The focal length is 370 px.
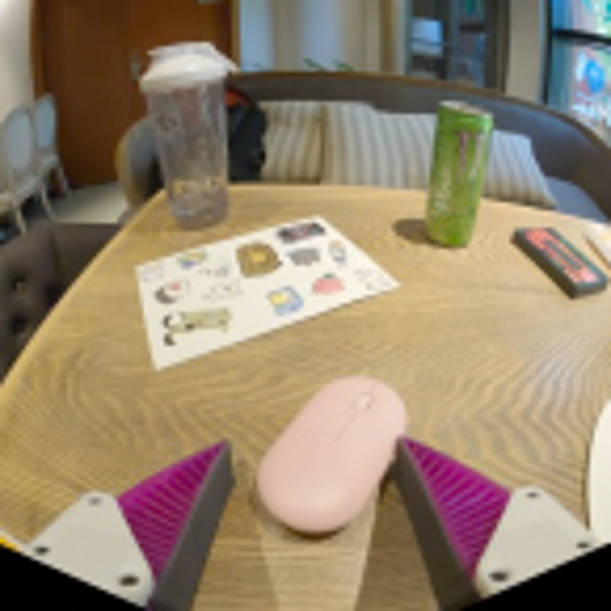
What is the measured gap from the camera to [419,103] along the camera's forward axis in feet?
3.950

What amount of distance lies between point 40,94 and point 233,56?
72.17 inches

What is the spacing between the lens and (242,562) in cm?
15.2

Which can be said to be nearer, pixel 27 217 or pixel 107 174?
pixel 27 217

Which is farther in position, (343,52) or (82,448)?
(343,52)

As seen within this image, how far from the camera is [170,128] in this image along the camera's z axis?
33.0 cm

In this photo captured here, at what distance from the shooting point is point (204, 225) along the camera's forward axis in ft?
1.353

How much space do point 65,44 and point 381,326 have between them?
3598 millimetres

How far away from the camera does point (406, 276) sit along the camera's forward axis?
33.7 centimetres

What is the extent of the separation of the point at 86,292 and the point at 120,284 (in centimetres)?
4.0

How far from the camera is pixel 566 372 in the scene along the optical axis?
0.236m

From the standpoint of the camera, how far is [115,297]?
322 millimetres

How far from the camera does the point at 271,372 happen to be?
25.2 cm

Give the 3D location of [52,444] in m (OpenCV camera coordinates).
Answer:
(-0.176, 0.097, 0.197)

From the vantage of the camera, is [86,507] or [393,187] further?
[393,187]

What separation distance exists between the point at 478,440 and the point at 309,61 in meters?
2.456

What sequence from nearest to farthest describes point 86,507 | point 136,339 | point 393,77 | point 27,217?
point 86,507, point 136,339, point 393,77, point 27,217

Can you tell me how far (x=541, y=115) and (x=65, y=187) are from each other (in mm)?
3501

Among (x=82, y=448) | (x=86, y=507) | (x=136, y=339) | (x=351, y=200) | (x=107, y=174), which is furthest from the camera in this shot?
(x=107, y=174)

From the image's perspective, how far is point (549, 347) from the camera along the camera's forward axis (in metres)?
0.258

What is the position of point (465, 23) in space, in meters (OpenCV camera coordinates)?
(1.149, -2.024, 1.841)

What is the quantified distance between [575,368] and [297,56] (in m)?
2.770

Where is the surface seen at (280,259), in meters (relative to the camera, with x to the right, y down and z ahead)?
(-0.025, -0.046, 0.360)
